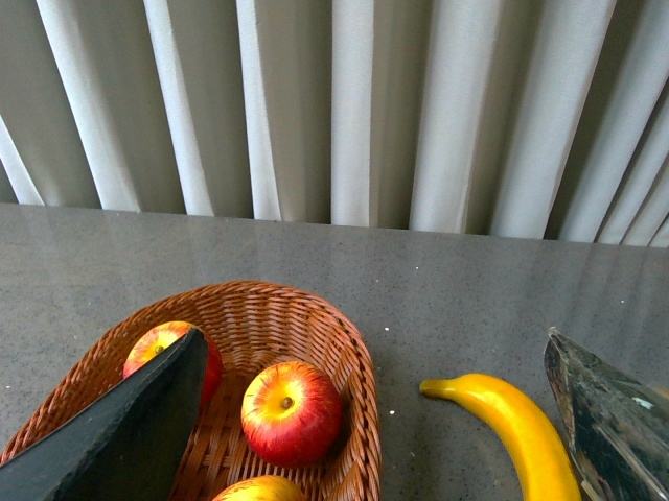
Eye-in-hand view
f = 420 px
relative position of the banana at [530, 438] wrt fingertips in gripper coords
Answer in a sentence. In gripper coordinates, the offset from the fingertips to the banana at [530, 438] is 137 mm right, 201 mm down and 120 mm forward.
lateral offset of the wicker basket at [263, 324] from the gripper fingers? Answer in a sentence. The left/right displacement of the wicker basket at [263, 324] relative to the tool tip is 77 mm left.
If the gripper moves 30 mm in the direction it points, is it still short of the red apple at [268, 482], or not? (yes/no) Yes
From the camera's perspective on the wrist, up or down to point at the red apple at [268, 482]? Answer in a sentence. In the camera picture, the vertical way to aim at the red apple at [268, 482] is down.
How far must I push the gripper forward so the fingertips line up with the wicker basket at [263, 324]? Answer in a sentence. Along the gripper's pointing direction, the wicker basket at [263, 324] lies ahead of the fingertips by 245 mm.
How big is the sideways gap from the hand to the red apple at [268, 482], and which way? Answer in a sentence. The lateral shift required before the jaws line up with the red apple at [268, 482] is 46 mm left.
